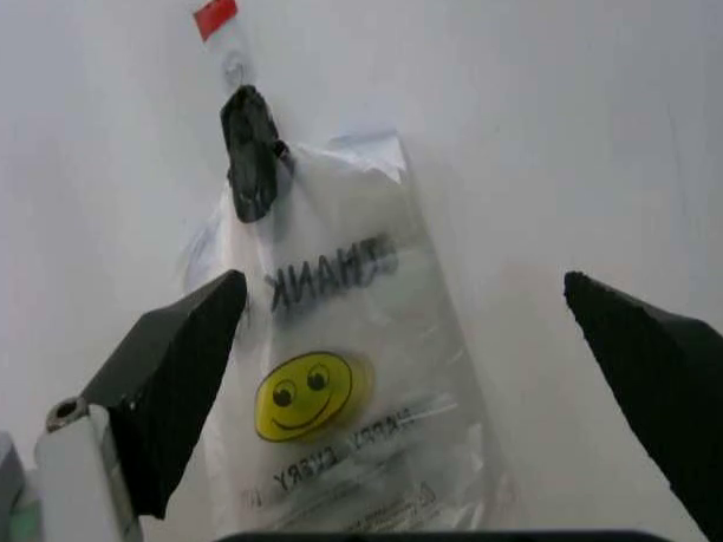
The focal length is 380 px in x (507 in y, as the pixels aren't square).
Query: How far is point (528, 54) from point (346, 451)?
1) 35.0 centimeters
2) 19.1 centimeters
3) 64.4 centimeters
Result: 1
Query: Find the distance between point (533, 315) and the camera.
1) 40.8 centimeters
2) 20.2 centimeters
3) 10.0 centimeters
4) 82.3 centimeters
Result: 1
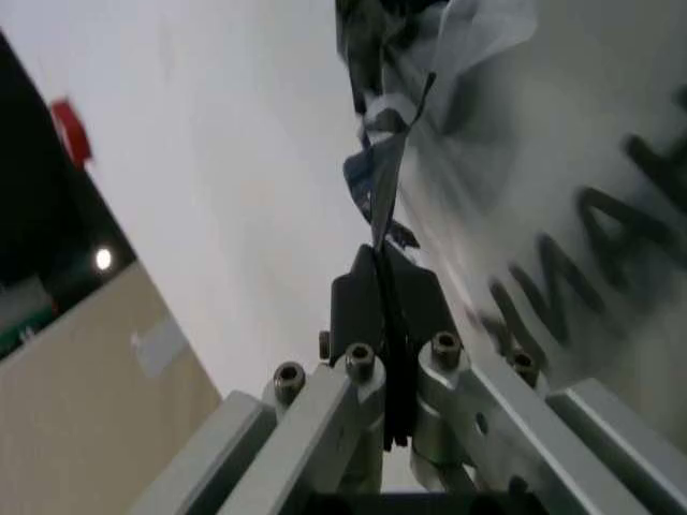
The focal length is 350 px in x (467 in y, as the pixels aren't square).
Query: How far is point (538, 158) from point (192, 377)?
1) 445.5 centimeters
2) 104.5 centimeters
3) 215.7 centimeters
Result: 3
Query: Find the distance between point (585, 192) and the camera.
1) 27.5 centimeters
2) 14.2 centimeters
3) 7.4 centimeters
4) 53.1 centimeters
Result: 2
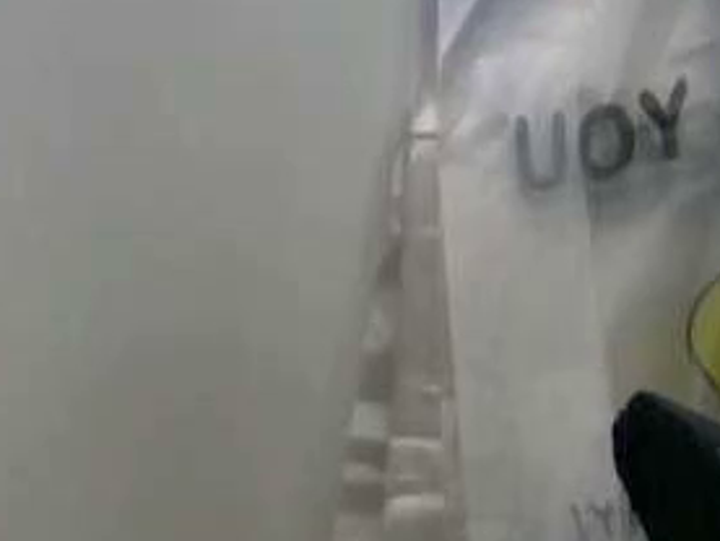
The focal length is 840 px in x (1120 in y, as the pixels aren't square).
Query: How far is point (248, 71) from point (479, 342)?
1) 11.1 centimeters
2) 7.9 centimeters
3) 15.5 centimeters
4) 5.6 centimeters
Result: 3
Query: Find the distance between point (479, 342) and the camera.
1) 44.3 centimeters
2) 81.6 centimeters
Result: 1
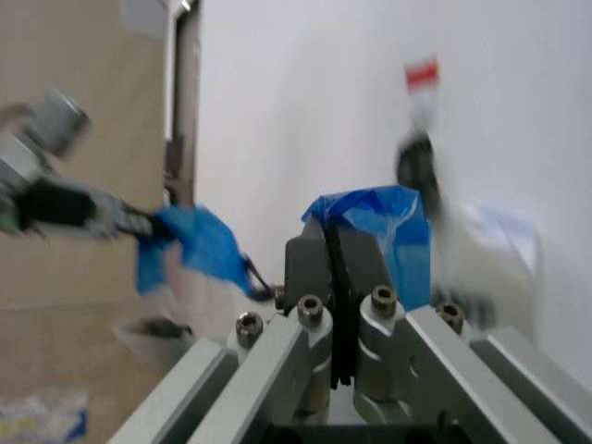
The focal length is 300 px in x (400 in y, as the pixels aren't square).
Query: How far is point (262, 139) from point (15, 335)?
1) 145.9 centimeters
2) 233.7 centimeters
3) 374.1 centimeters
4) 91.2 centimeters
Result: 1
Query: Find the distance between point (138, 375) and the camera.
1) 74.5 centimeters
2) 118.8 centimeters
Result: 2
